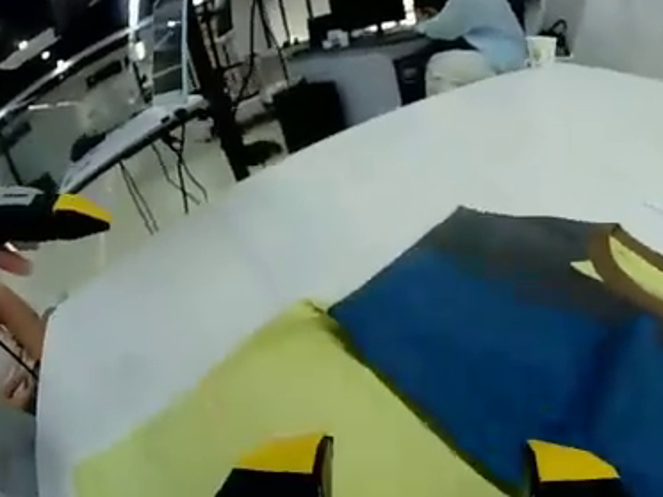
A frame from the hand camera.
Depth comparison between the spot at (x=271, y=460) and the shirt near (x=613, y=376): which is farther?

shirt near (x=613, y=376)

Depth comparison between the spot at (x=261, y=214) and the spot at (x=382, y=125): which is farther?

spot at (x=382, y=125)

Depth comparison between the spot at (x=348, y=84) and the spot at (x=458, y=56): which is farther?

spot at (x=348, y=84)

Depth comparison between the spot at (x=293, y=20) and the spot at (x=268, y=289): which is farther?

spot at (x=293, y=20)

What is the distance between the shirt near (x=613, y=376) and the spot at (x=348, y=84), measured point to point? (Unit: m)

2.355

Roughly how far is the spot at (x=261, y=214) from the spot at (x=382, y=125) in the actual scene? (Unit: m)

0.261

